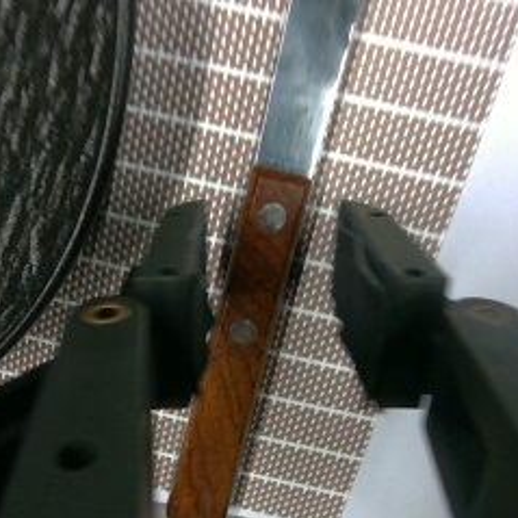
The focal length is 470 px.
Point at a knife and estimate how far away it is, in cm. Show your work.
Position in the image: (259, 269)
Endpoints: (232, 252), (289, 266)
Apparent span = √((289 - 232)² + (266 - 252)²) = 59 px
Real span ≈ 1.3 cm
Depth = focal length × real span / apparent span = 470 × 1.3 / 59 = 10.4 cm
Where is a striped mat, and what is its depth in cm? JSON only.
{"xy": [389, 163], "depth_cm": 10.6}
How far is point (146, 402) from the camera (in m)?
0.060
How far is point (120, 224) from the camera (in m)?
0.115
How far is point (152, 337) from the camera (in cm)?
7.9
